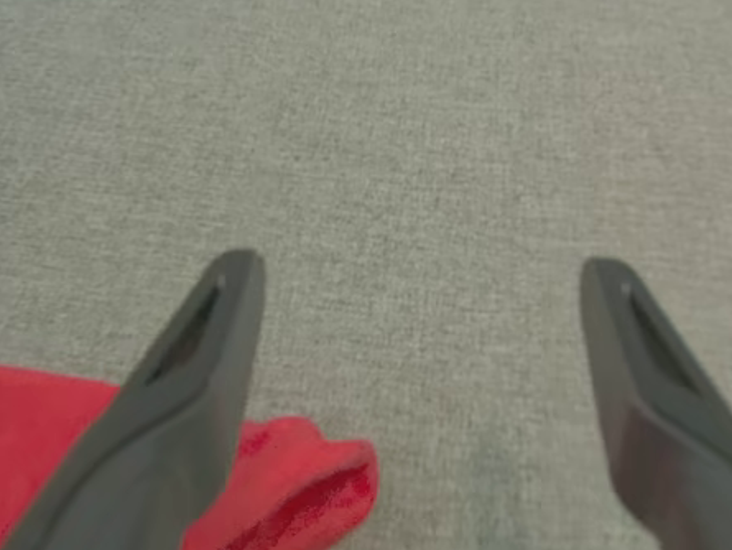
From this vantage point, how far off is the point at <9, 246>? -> 18.3cm
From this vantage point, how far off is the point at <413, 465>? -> 15.5cm
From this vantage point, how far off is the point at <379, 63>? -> 22.1cm
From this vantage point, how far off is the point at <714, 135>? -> 20.5cm
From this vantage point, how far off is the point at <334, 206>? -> 19.0cm
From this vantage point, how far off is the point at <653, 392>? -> 8.0cm
